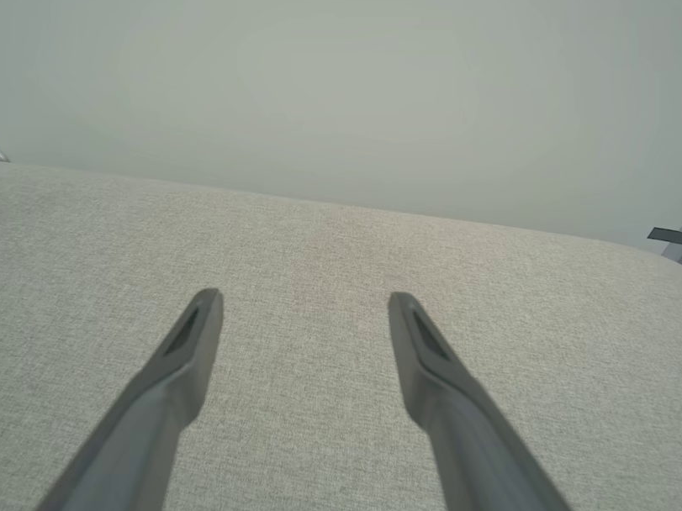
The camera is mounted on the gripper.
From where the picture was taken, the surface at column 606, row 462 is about 24.5 centimeters away.
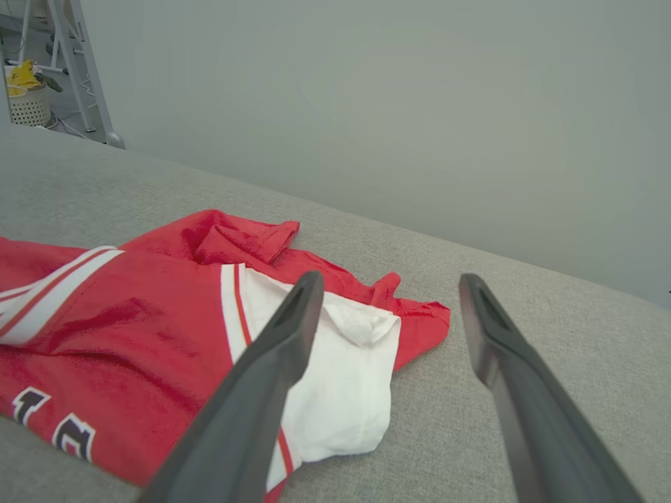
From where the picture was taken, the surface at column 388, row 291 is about 26.6 centimeters away.
